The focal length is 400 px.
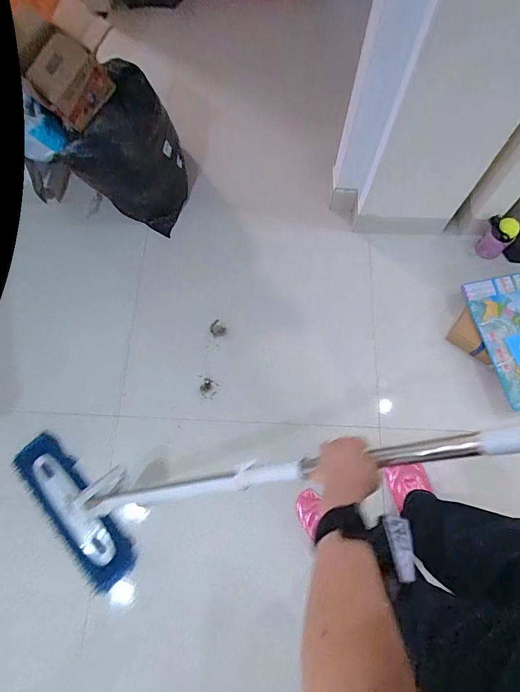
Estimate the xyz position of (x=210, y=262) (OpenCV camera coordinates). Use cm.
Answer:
(-16.5, -28.0, 134.7)

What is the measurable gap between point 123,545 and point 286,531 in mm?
483

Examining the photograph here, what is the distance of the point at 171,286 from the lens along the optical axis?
1315 millimetres

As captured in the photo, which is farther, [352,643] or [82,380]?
[82,380]

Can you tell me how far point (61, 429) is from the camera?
121.6 centimetres

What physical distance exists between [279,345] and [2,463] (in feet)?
3.000

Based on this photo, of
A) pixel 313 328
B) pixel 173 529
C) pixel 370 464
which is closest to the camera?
pixel 370 464

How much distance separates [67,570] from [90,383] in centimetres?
56.9

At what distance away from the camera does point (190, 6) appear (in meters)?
1.631

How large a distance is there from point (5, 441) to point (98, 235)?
2.257 feet

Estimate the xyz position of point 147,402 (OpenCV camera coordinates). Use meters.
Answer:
(-0.337, 0.170, 1.209)

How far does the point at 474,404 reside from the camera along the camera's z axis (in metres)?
1.248

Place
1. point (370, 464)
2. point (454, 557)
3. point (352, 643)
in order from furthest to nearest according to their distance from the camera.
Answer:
point (454, 557), point (370, 464), point (352, 643)

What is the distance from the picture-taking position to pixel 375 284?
4.559 ft

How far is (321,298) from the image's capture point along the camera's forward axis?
1.378 m

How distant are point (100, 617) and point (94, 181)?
51.91 inches

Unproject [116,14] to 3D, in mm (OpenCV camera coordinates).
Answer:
(-574, -1327, 1600)

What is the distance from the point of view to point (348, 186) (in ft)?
4.360

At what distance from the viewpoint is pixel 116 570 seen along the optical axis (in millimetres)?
1104

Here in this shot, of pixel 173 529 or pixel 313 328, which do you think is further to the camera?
pixel 313 328

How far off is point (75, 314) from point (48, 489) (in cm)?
50.1

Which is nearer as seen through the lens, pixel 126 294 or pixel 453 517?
pixel 453 517

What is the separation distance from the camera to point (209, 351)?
128.0cm
